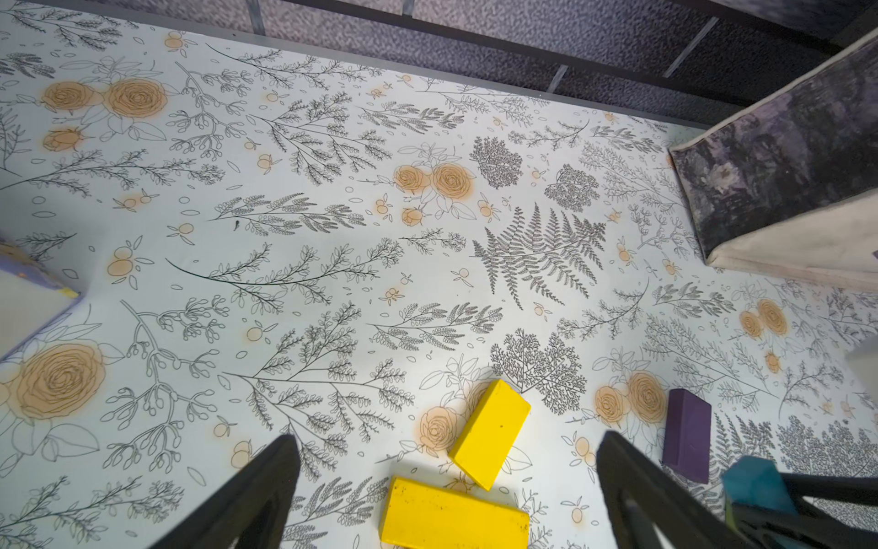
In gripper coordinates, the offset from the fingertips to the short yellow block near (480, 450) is 25 millimeters right, 103 millimeters down and 71 millimeters forward.
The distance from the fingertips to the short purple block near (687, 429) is 262 millimeters.
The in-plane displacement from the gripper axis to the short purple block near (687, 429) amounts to 199 millimeters right and 132 millimeters down.
